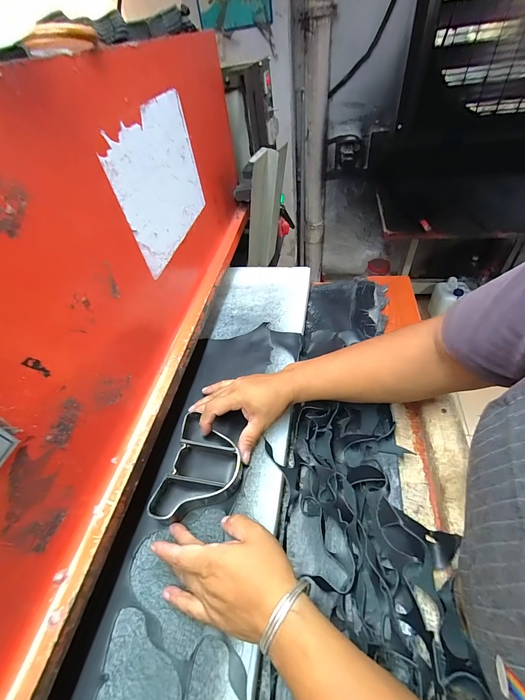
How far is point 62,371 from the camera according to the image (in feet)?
0.896

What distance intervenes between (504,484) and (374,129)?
180.2 centimetres

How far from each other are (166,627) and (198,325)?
0.381 m

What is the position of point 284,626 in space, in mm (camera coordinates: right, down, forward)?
(18, 227, 249)

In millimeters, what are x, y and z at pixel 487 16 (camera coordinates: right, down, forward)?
(855, -1268, 1153)

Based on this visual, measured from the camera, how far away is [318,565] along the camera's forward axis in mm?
352

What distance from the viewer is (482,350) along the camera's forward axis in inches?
11.48

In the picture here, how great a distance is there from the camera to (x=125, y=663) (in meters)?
0.287

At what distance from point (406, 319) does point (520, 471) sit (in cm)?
41.5

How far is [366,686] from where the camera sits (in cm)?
21.7

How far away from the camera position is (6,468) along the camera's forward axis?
228 millimetres

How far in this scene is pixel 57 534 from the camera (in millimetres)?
275

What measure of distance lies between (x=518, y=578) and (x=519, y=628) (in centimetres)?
2.3

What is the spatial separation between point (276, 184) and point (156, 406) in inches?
24.68

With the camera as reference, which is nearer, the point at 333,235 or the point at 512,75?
the point at 512,75

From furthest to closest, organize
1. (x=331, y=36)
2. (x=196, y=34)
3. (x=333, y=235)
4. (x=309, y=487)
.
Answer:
1. (x=333, y=235)
2. (x=331, y=36)
3. (x=196, y=34)
4. (x=309, y=487)

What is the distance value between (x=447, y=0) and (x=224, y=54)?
892mm

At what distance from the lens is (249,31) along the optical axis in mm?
1039

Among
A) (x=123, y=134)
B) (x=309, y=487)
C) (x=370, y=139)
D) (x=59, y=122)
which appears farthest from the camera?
(x=370, y=139)

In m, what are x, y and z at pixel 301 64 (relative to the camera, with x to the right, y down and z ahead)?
(0.178, -1.299, 1.378)

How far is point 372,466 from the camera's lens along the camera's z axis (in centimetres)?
40.2

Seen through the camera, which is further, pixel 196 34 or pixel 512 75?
pixel 512 75

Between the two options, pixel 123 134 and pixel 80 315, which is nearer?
pixel 80 315
